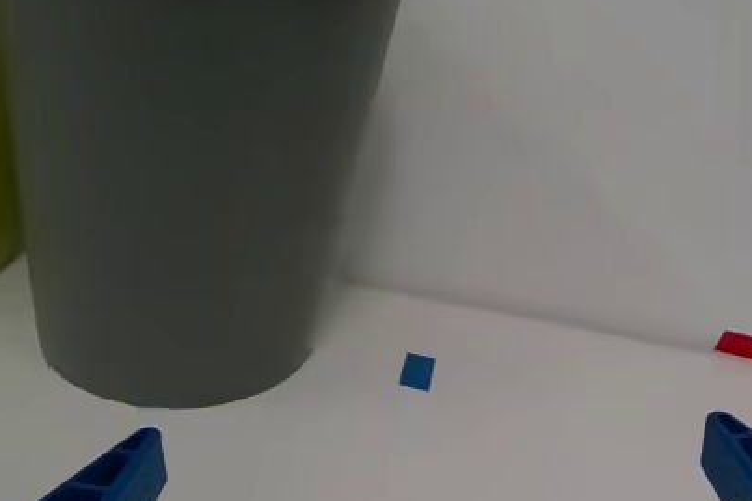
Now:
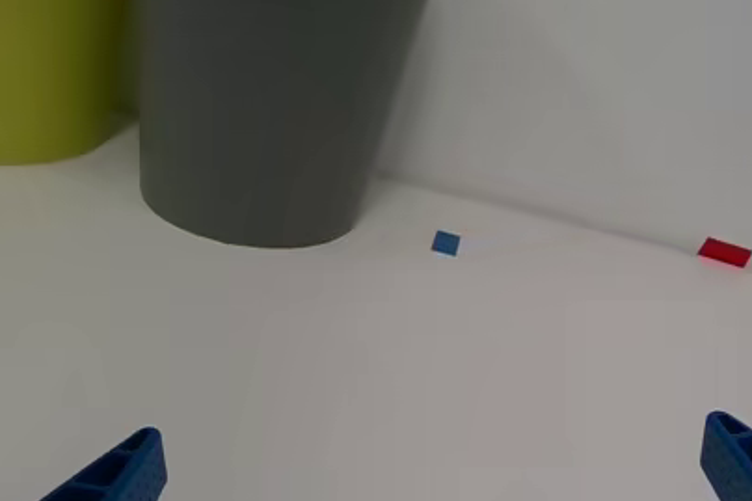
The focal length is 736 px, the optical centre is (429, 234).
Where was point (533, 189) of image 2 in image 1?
[520, 285]
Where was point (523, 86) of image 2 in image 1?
[502, 171]
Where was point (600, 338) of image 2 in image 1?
[610, 499]
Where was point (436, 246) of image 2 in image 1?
[406, 375]
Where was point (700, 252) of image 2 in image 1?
[717, 347]
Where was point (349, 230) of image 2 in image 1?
[298, 366]
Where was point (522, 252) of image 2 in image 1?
[509, 373]
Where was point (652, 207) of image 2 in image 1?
[659, 299]
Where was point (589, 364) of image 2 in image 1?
out of view
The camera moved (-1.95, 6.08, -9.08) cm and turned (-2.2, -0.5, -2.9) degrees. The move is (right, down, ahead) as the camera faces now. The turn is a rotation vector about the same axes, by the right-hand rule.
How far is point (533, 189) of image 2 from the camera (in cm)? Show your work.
Match in image 1: (520, 285)
Lens distortion: small
With the camera's turn undone = (520, 285) rotated by (2.2, 0.5, 2.9) degrees = (524, 261)
Shift in y = 261 - 189 = 72 px
Pixels from centre = 261 - 234 = 27 px
Depth = (focal length · move down - pixels from centre · move ahead) / shift = (736 · 6.08 - 27 · (-9.08)) / 72 = (4474.88 - (-245.16)) / 72 = 4720.04 / 72 = 65.6 cm
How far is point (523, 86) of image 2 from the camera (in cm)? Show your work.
Match in image 1: (502, 171)
Lens distortion: small
With the camera's turn undone = (502, 171) rotated by (2.2, 0.5, 2.9) degrees = (513, 146)
Shift in y = 146 - 86 = 60 px
Pixels from centre = 146 - 234 = -88 px
Depth = (focal length · move down - pixels from centre · move ahead) / shift = (736 · 6.08 - (-88) · (-9.08)) / 60 = (4474.88 - 799.04) / 60 = 3675.84 / 60 = 61.3 cm
